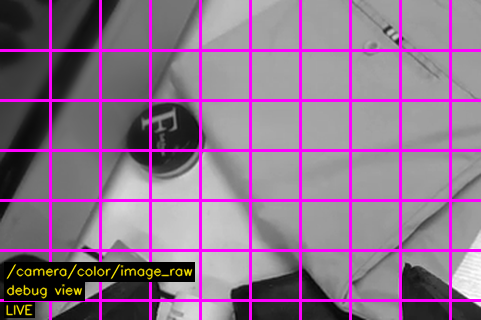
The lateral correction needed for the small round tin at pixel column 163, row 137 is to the left.
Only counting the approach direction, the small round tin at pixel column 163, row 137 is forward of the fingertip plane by 0.261 m.
